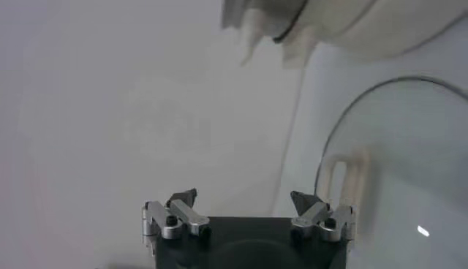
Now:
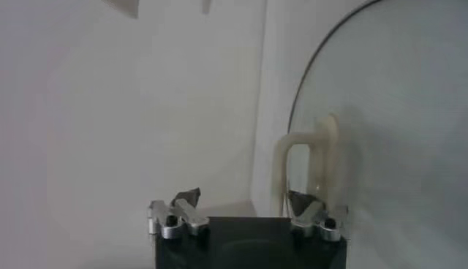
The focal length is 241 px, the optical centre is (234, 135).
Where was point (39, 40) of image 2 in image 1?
[132, 63]
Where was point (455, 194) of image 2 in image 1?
[442, 197]
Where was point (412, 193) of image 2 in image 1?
[417, 199]
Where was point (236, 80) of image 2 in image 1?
[275, 116]
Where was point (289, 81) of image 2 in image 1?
[326, 122]
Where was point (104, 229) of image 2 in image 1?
[137, 226]
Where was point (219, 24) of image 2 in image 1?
[269, 71]
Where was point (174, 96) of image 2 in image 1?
[223, 121]
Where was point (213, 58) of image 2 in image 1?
[259, 96]
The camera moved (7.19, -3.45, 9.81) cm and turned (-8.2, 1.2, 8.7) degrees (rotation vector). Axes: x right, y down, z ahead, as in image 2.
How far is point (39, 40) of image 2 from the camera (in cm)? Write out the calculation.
Same point in image 1: (132, 63)
Lens distortion: small
With the camera's turn undone = (132, 63) rotated by (8.2, -1.2, -8.7) degrees = (108, 41)
Parallax in x = 108 - 39 = 69 px
Pixels from centre = 108 - 234 = -126 px
Depth = (focal length × move right - pixels from centre × move ahead) / parallax = (241 × 7.19 - (-126) × 9.81) / 69 = (1732.79 - (-1236.06)) / 69 = 2968.85 / 69 = 43.0 cm
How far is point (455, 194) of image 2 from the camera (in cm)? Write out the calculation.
Same point in image 1: (442, 197)
Lens distortion: small
With the camera's turn undone = (442, 197) rotated by (8.2, -1.2, -8.7) degrees = (434, 130)
Parallax in y = 130 - 194 = -64 px
Pixels from centre = 130 - 135 = -5 px
Depth = (focal length × move down - pixels from centre × move ahead) / parallax = (241 × (-3.45) - (-5) × 9.81) / (-64) = (-831.45 - (-49.05)) / (-64) = -782.4 / (-64) = 12.2 cm
